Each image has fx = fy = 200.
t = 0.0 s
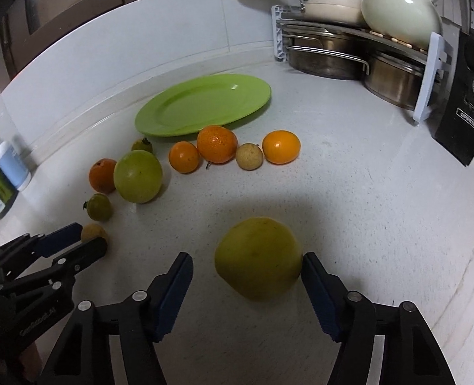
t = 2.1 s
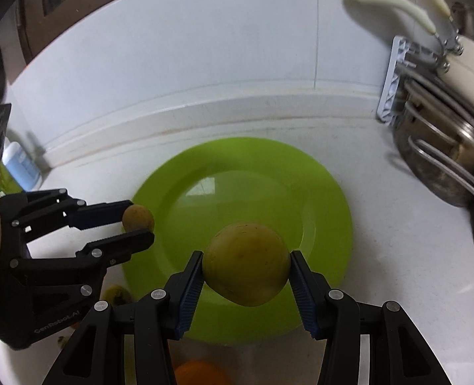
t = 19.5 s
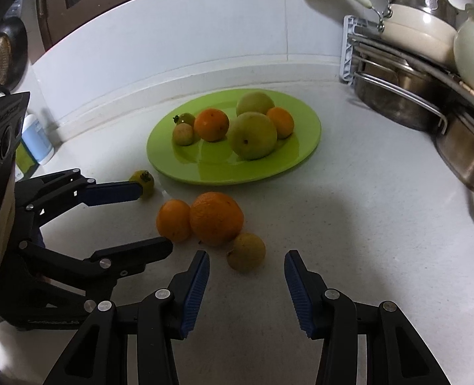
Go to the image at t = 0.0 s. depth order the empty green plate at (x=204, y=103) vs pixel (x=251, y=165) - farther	the empty green plate at (x=204, y=103)
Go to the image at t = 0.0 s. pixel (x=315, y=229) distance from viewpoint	14.5 cm
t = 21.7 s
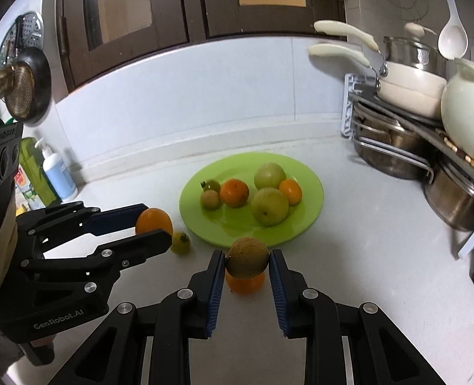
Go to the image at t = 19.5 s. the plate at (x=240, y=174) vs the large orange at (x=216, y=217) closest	the large orange
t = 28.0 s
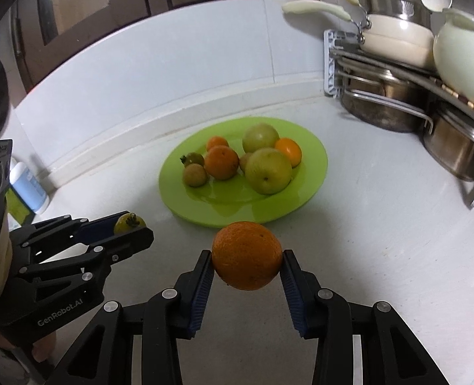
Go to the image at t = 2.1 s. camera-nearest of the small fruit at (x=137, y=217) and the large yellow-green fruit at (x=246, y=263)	the large yellow-green fruit
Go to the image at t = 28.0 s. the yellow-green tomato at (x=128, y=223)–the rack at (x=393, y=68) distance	39.3 cm
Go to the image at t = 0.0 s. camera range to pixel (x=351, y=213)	14.9 cm
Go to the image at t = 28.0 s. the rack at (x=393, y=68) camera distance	19.9 cm
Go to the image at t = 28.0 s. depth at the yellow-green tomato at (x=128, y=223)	14.3 cm
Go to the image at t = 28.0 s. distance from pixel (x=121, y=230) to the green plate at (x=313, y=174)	19.8 cm
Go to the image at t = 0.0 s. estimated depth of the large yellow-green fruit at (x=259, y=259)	9.1 cm
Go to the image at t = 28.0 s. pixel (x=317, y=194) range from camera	21.5 cm
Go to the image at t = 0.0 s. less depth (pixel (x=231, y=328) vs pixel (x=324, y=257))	pixel (x=231, y=328)
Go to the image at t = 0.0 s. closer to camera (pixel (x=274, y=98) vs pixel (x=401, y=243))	pixel (x=401, y=243)
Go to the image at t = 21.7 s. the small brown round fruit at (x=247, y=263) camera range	10.9 cm
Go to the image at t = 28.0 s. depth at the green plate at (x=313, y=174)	21.4 cm
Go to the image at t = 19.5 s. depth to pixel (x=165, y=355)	4.4 cm
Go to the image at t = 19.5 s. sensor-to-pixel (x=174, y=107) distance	35.0 cm
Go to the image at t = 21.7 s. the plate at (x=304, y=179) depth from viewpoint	31.4 cm
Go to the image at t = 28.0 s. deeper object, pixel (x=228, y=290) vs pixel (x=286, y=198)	pixel (x=286, y=198)
